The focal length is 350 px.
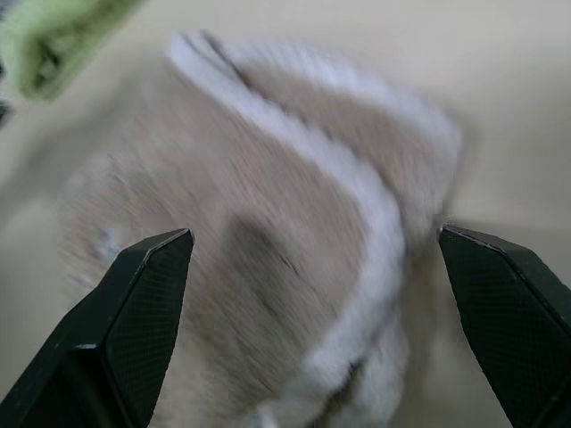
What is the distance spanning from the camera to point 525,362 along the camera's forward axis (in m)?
0.065

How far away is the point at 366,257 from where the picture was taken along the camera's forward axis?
0.318 feet

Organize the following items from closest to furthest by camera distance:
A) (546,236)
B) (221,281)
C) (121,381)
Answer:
(121,381) < (546,236) < (221,281)

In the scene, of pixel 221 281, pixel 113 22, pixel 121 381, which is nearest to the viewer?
pixel 121 381

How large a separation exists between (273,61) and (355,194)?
8.3 centimetres

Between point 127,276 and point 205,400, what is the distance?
5.7 centimetres

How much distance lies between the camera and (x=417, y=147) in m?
0.106

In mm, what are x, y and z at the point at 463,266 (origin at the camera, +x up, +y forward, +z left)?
(-13, 84, -44)

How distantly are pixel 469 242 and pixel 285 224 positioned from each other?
52mm

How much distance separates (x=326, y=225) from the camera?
0.104 metres

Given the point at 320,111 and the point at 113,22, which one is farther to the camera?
the point at 113,22

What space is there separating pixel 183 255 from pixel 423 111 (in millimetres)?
85

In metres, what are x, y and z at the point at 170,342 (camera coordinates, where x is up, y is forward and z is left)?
(-0.030, 0.081, 0.026)

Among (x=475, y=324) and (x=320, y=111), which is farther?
(x=320, y=111)

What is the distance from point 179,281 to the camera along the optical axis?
9.0 cm

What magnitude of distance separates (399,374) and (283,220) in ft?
0.177

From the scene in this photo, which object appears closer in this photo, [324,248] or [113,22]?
[324,248]

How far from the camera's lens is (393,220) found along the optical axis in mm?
99

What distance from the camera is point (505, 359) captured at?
7.0cm

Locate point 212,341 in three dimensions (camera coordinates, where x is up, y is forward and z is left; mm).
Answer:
(-40, 110, 22)

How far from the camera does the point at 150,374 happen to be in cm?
6.9

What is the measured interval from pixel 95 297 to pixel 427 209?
0.084 metres

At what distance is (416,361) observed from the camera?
3.48 inches
